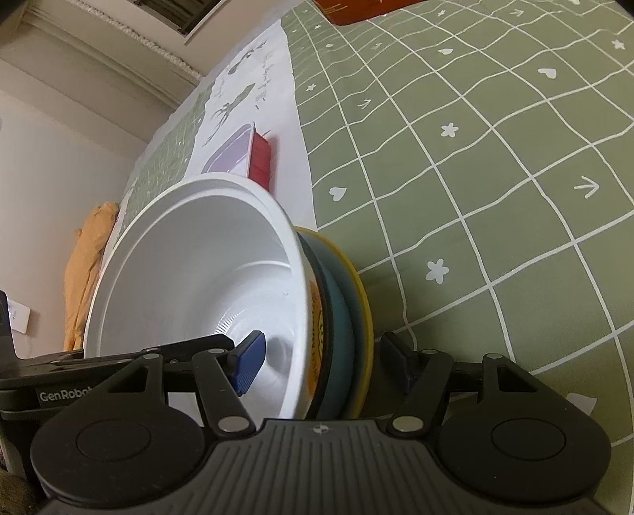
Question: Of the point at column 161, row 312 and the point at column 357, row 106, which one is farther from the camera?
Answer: The point at column 357, row 106.

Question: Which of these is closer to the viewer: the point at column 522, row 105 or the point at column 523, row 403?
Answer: The point at column 523, row 403.

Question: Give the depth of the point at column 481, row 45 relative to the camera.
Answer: 17.8 cm.

